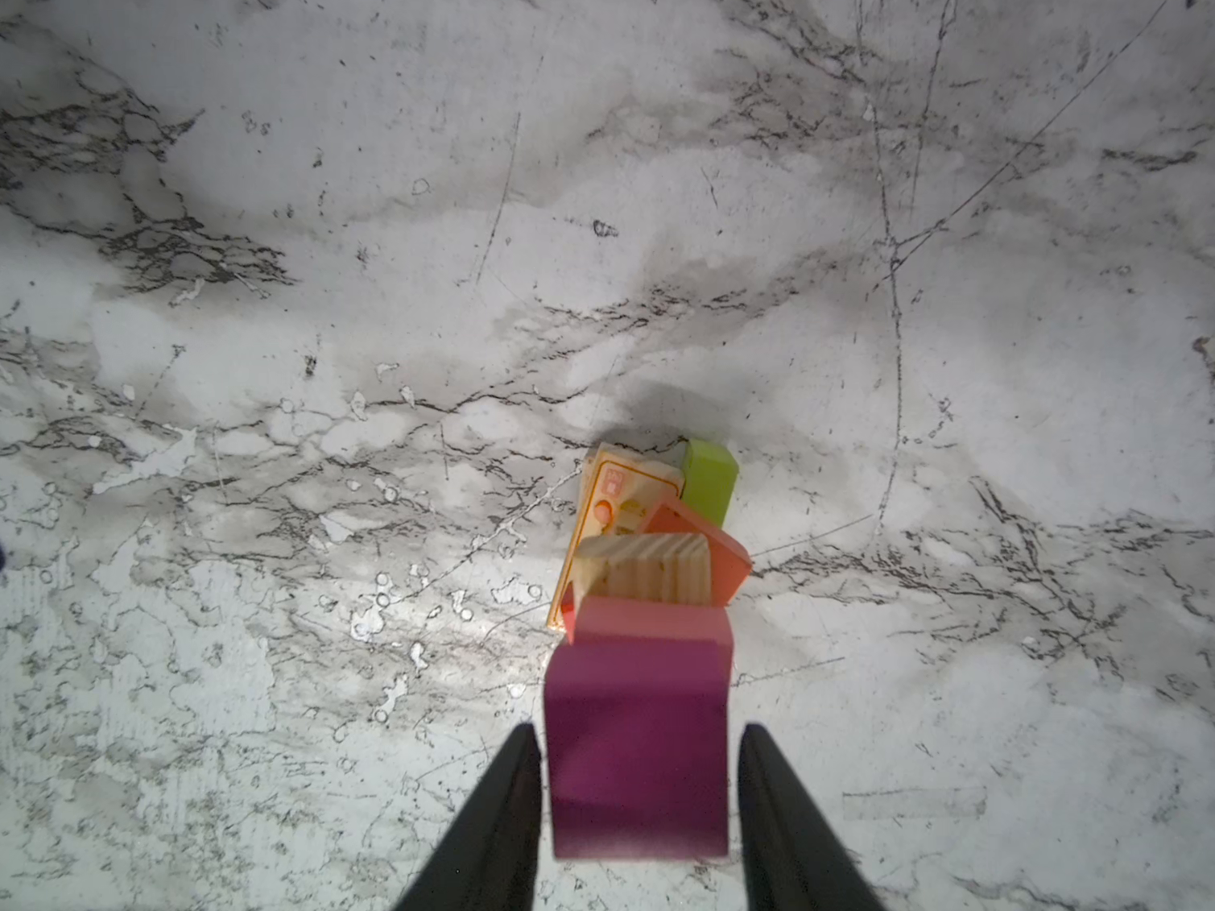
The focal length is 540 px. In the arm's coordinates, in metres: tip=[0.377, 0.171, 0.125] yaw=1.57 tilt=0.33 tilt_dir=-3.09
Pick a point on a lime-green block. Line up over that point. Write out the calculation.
Lime-green block: at (711, 469)
Spot straight below the gripper: (637, 757)
Error right in the picture ≈ 0.022 m
Error up in the picture ≈ 0.033 m
Picture right, in the arm's axes = (cos(yaw), sin(yaw)) = (cos(1.57), sin(1.57)) = (0.001, 1.000)
Picture up, in the arm's axes = (-sin(yaw), cos(yaw)) = (-1.000, 0.001)
Move = error right · picture right + error up · picture up = 0.022 · (0.001, 1.000) + 0.033 · (-1.000, 0.001) = (-0.033, 0.022) m
New position = tip + move = (0.377, 0.171) + (-0.033, 0.022) = (0.344, 0.193) m
Distance to move = √((-0.033)² + 0.022²) = 0.040 m
Lined up before the move (within 0.02 m)? 0.040 ≥ 0.02, so no
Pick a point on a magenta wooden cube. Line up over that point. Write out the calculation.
Magenta wooden cube: at (630, 694)
Spot straight below the gripper: (637, 757)
Error right in the picture ≈ 0.000 m
Error up in the picture ≈ 0.015 m
Picture right, in the arm's axes = (cos(yaw), sin(yaw)) = (cos(1.57), sin(1.57)) = (0.001, 1.000)
Picture up, in the arm's axes = (-sin(yaw), cos(yaw)) = (-1.000, 0.001)
Move = error right · picture right + error up · picture up = 0.000 · (0.001, 1.000) + 0.015 · (-1.000, 0.001) = (-0.015, 0.000) m
New position = tip + move = (0.377, 0.171) + (-0.015, 0.000) = (0.362, 0.171) m
Distance to move = √((-0.015)² + 0.000²) = 0.015 m
Lined up before the move (within 0.02 m)? 0.015 < 0.02, so yes
